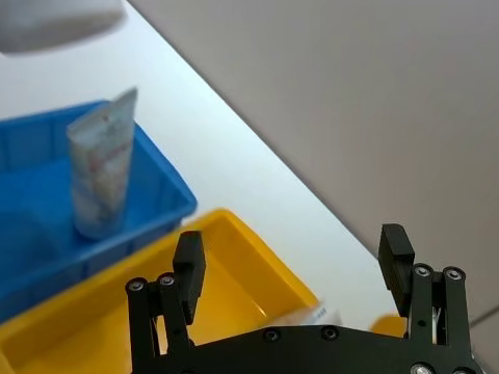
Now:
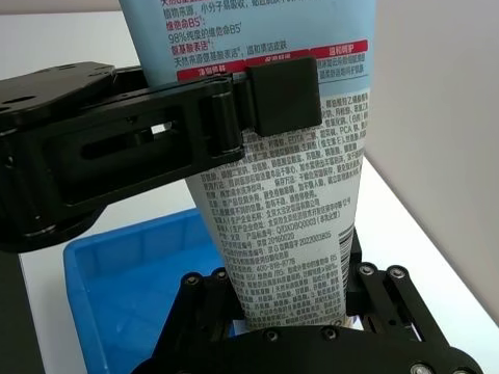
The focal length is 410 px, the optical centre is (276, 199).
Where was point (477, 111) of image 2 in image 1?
[292, 18]
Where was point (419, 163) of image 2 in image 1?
[254, 80]
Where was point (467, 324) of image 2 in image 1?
[304, 214]
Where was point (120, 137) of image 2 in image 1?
moved
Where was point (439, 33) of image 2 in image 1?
out of view
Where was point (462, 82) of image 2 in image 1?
out of view
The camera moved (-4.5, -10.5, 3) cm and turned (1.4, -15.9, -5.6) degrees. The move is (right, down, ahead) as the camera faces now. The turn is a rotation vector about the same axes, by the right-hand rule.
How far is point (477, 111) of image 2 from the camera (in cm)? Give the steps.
In image 1: (292, 18)
Lens distortion: small
Corrected for the turn = (292, 18) rotated by (-1.4, 15.9, 5.6) degrees = (428, 28)
Shift in y = 28 - 111 = -83 px
Pixels from centre = 28 - 199 = -171 px
Depth = (focal length · move down - pixels from centre · move ahead) / shift = (410 · (-10.5) - (-171) · 3) / (-83) = (-4305 - (-513)) / (-83) = -3792 / (-83) = 45.7 cm
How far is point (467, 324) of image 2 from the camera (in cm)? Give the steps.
In image 1: (304, 214)
Lens distortion: small
Corrected for the turn = (304, 214) rotated by (-1.4, 15.9, 5.6) degrees = (421, 234)
Shift in y = 234 - 324 = -90 px
Pixels from centre = 234 - 199 = 35 px
Depth = (focal length · move down - pixels from centre · move ahead) / shift = (410 · (-10.5) - 35 · 3) / (-90) = (-4305 - 105) / (-90) = -4410 / (-90) = 49.0 cm
